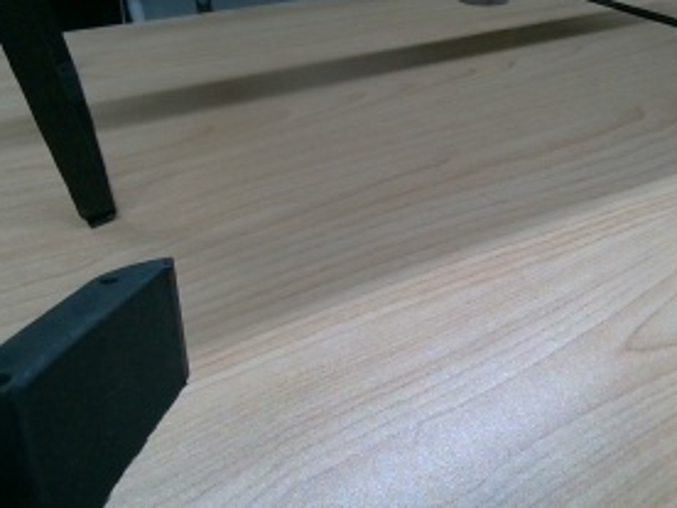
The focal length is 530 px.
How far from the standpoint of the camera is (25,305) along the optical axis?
0.752ft

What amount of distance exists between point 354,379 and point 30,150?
10.75 inches

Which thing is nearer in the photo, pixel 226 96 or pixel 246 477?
pixel 246 477

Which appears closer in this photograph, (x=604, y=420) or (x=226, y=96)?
(x=604, y=420)

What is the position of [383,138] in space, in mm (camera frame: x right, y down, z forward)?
(30, -74, 340)

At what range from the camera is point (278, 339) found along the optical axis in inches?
8.06

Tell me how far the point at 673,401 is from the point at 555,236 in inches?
3.85

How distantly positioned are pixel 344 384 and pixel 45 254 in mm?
159

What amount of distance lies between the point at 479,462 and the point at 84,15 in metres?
2.074

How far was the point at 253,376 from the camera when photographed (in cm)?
19.1

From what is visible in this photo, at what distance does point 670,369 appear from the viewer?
0.592 feet

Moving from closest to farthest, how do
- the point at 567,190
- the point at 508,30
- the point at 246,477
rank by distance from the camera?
the point at 246,477 → the point at 567,190 → the point at 508,30

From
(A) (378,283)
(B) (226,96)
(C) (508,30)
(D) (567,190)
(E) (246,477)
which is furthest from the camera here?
(C) (508,30)

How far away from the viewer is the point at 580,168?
0.989 ft

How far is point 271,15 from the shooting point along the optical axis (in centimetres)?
59.9

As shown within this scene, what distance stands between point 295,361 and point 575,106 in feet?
0.977

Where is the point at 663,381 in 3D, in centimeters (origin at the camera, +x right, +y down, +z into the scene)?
(11.4, 4.5, 17.7)

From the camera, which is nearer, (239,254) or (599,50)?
(239,254)

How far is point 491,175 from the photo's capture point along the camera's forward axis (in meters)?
0.297

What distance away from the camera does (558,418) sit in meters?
0.169

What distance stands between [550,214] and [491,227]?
1.35 inches

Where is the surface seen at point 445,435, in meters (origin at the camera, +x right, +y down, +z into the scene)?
(0.034, 0.058, 0.168)

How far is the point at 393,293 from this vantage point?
0.729 ft
